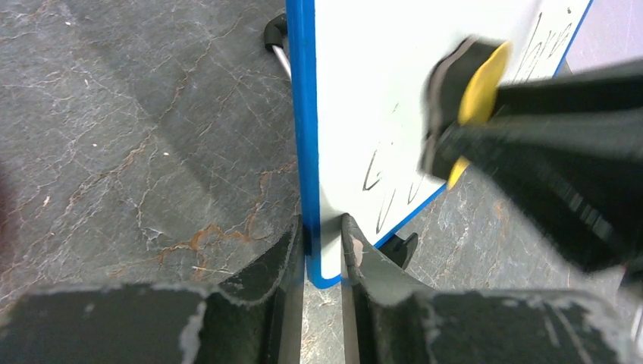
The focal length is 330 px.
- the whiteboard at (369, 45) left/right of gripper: right
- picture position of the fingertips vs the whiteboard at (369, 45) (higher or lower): lower
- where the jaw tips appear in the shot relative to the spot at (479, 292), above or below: above
